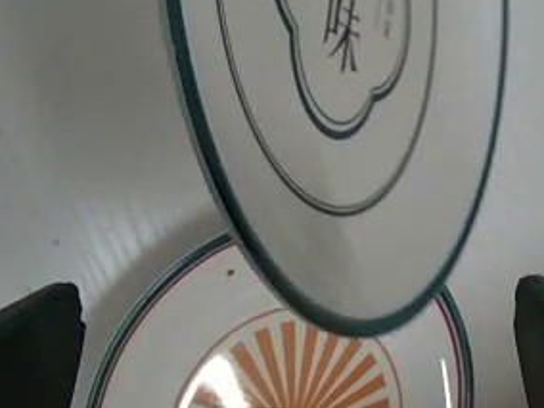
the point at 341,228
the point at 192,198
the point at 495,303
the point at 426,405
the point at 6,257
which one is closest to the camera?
the point at 341,228

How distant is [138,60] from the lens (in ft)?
0.945

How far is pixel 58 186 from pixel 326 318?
14.9 cm

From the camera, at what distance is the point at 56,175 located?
0.915 ft

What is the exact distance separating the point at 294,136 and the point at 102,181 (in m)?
0.146

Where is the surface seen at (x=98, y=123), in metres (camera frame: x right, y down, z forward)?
(-0.063, -0.030, 0.284)

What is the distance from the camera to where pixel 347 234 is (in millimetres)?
172

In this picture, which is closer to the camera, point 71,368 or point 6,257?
point 71,368

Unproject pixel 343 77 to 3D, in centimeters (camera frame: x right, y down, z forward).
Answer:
(1.6, -2.8, 17.0)

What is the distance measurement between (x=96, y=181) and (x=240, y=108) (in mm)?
154

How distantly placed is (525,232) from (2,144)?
0.811 ft

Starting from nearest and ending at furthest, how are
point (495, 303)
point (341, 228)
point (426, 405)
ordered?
1. point (341, 228)
2. point (426, 405)
3. point (495, 303)

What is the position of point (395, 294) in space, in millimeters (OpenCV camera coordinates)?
(31, 22, 185)

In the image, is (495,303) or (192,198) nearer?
(192,198)

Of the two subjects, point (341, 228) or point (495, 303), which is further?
point (495, 303)

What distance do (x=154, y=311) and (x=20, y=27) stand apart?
11.2 cm

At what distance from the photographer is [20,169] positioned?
27.4cm

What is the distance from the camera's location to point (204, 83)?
0.446ft

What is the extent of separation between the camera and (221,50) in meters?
0.139

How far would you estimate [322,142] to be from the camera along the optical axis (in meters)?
0.164

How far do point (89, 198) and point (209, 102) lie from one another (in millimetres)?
158

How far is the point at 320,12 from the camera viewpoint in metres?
0.162

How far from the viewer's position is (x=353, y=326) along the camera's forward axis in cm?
17.0
